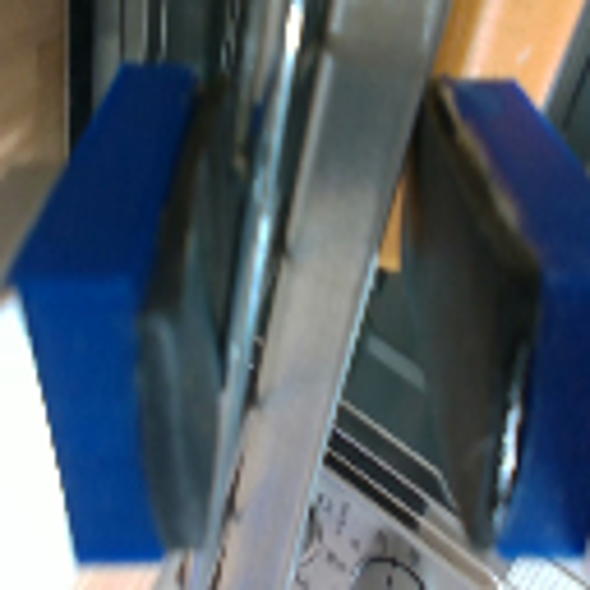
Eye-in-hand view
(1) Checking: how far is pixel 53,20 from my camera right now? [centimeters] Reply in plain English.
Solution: Pixel 53,20 sits 21.0 cm from the camera.
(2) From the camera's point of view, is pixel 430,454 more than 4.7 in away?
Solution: Yes
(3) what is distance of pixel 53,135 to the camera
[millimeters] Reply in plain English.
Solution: The distance from the camera to pixel 53,135 is 230 mm.
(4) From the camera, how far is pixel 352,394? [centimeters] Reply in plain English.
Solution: Pixel 352,394 appears at a camera distance of 27.1 cm.
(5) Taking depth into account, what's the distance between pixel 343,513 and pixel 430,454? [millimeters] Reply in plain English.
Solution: A straight line from pixel 343,513 to pixel 430,454 would be 46 mm long.
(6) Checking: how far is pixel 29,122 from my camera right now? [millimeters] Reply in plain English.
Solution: Pixel 29,122 has a depth from the camera of 218 mm.
